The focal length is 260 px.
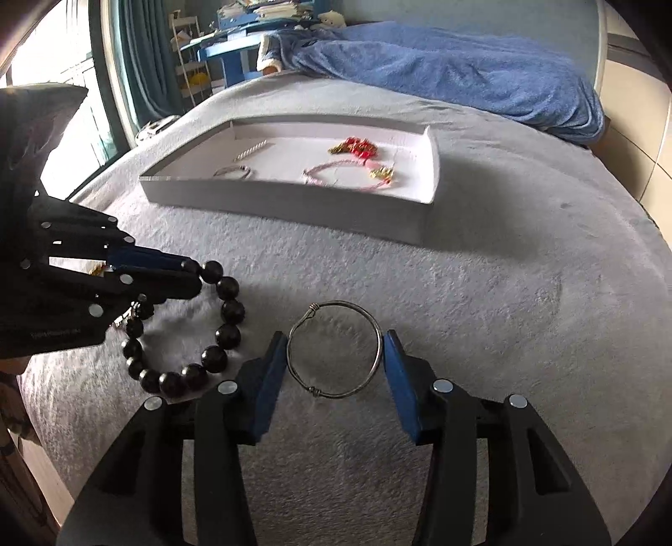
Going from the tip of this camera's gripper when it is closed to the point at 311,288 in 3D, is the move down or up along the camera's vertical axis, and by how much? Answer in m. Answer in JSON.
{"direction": "up", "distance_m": 0.029}

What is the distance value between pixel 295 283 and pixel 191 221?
0.423ft

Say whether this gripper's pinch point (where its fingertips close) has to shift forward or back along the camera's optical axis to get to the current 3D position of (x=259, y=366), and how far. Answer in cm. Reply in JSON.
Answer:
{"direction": "back", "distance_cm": 4.0}

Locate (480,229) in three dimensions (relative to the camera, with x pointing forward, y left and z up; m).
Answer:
(0.190, -0.124, 0.039)

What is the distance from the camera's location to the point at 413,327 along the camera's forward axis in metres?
0.135

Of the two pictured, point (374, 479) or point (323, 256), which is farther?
point (323, 256)

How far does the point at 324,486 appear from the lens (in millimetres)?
82

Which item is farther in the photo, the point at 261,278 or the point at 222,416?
the point at 261,278

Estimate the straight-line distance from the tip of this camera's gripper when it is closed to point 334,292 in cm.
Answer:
3.5

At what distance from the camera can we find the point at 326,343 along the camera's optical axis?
5.14 inches

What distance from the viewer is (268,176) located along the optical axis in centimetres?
24.8

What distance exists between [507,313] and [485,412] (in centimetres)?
9.7

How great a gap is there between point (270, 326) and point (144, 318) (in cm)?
9.1

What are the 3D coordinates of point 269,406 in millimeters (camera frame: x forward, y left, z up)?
(81, 22, -46)

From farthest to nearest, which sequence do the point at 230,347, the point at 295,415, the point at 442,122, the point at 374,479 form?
the point at 442,122 > the point at 230,347 > the point at 295,415 > the point at 374,479

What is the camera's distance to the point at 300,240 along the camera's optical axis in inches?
7.18

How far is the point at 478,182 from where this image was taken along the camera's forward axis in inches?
9.65

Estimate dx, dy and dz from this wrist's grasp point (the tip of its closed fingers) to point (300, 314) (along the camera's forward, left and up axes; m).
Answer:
(0.013, 0.019, 0.015)

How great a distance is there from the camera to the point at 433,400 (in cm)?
7.2

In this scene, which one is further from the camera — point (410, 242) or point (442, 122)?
point (442, 122)

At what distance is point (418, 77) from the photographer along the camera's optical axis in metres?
0.664

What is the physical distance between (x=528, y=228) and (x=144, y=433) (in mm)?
296

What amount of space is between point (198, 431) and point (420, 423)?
0.063 m

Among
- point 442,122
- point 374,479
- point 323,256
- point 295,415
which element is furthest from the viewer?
point 442,122

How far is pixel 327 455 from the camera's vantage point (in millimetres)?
92

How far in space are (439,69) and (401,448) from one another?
39.43 inches

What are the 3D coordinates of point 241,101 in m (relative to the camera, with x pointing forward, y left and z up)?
(0.535, 0.239, 0.457)
